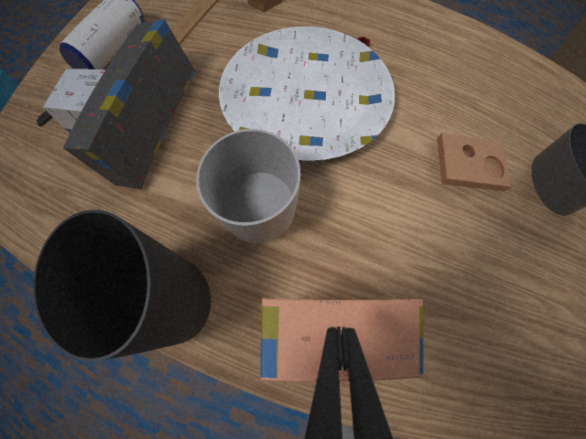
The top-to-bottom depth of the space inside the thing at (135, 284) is 13cm.
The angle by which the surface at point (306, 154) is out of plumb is 61°.
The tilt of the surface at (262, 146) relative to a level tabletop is 87°.
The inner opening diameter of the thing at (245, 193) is 8cm.
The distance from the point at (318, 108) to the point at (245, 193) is 12cm.
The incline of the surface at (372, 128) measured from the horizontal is 29°.
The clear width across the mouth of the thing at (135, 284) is 9cm.
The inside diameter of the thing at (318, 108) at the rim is 19cm.
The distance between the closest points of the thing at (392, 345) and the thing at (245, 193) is 6cm.
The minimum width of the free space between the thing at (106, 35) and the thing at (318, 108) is 16cm.
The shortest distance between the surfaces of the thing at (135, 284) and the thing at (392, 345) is 6cm.
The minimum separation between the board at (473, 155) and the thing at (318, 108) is 6cm.
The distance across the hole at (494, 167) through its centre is 3cm.
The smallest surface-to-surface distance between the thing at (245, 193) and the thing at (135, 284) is 4cm.
